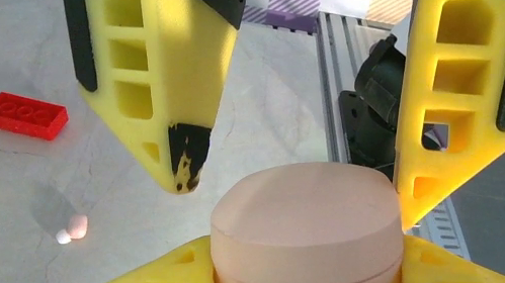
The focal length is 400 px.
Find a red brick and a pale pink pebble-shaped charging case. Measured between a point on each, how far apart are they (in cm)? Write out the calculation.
Red brick: pixel (24, 115), depth ≈ 38.1 cm
Pale pink pebble-shaped charging case: pixel (308, 260), depth ≈ 6.3 cm
Difference in the image plane ≈ 27.5 cm
Depth difference = 38.1 − 6.3 = 31.8 cm
Distance = √(difference in the image plane² + depth difference²) = √(27.5² + 31.8²) = 42.0 cm
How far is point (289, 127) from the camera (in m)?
0.487
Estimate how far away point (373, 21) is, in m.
0.725
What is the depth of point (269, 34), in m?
0.619
